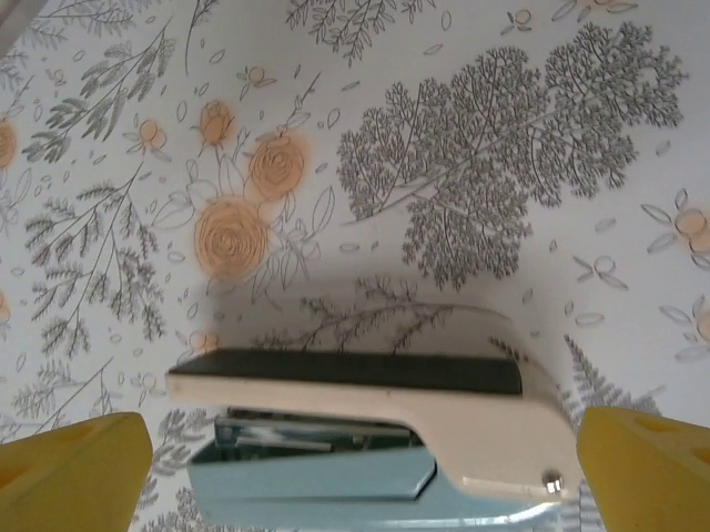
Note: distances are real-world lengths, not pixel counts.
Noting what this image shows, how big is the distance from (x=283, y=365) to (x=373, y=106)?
0.114 m

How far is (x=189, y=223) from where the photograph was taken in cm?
21.0

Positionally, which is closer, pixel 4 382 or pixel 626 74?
pixel 626 74

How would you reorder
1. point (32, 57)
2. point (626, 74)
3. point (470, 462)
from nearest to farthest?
point (470, 462), point (626, 74), point (32, 57)

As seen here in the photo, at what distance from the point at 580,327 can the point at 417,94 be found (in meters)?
0.113

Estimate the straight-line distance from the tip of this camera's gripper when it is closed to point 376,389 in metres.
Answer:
0.052

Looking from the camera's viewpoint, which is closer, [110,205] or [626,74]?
[626,74]

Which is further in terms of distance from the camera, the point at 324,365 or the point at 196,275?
the point at 196,275

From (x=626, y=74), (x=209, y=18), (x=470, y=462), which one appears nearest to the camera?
(x=470, y=462)

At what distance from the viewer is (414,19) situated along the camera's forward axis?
0.179m

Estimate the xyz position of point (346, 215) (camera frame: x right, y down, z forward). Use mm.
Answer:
(-5, -22, 188)

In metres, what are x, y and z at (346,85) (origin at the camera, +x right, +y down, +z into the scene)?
(-0.005, -0.078, 0.187)

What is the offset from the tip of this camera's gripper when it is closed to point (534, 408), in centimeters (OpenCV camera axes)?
(5.2, 0.8, 3.7)

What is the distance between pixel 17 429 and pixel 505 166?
11.60 inches

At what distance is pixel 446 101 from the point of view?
0.176 metres

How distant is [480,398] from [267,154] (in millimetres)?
137

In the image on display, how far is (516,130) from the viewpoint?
16.9 centimetres

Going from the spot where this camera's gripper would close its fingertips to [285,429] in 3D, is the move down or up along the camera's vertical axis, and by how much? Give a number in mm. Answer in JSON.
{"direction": "down", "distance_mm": 28}

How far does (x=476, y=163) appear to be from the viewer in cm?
17.3

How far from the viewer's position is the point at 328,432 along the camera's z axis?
16.4cm

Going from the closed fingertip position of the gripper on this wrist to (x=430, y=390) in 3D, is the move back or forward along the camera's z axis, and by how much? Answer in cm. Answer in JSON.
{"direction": "forward", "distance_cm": 4.7}

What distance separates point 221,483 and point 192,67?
188mm

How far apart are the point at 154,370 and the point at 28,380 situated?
8.7 cm

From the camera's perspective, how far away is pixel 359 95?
0.609ft

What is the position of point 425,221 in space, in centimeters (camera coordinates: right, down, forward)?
(2.8, -1.8, 17.9)

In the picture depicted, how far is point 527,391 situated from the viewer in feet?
0.442

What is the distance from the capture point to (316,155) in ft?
0.629
